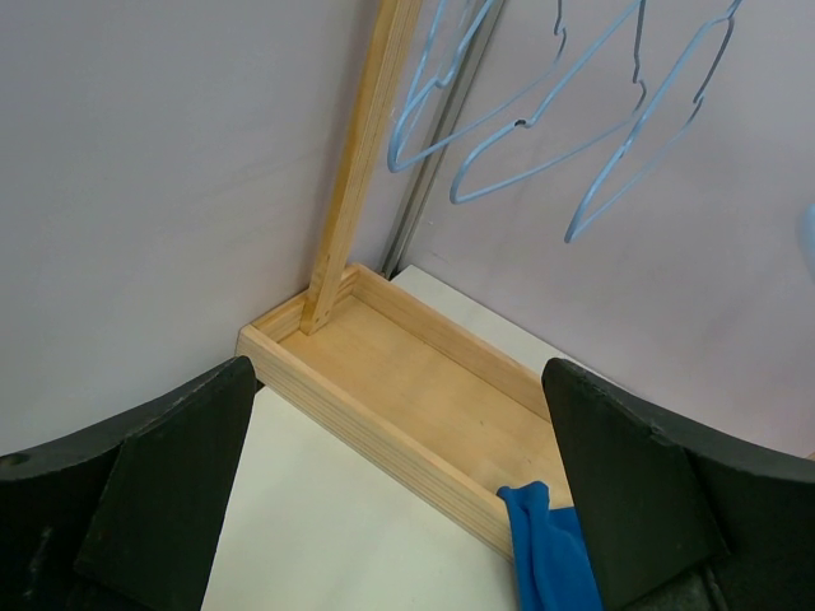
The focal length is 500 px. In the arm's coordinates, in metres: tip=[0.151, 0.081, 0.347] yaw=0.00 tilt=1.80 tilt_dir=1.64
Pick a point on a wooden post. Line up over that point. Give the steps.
Wooden post: at (369, 130)
Where the gripper would land: below the image
Gap right in the image ≈ -0.022 m
Gap up in the image ≈ 0.384 m
Image right, in the arm's axes = (cos(yaw), sin(yaw)) = (cos(0.00), sin(0.00)) = (1.000, 0.000)
Image up, in the arm's axes = (-sin(yaw), cos(yaw)) = (0.000, 1.000)
Move = gap right × image right + gap up × image up = -0.022 × (1.000, 0.000) + 0.384 × (0.000, 1.000) = (-0.022, 0.384) m
Target = tip + move = (0.151, 0.081) + (-0.022, 0.384) = (0.129, 0.465) m
Length of the move = √((-0.022)² + 0.384²) = 0.385 m
Lined up to begin with (within 0.02 m)? 0.385 ≥ 0.02, so no
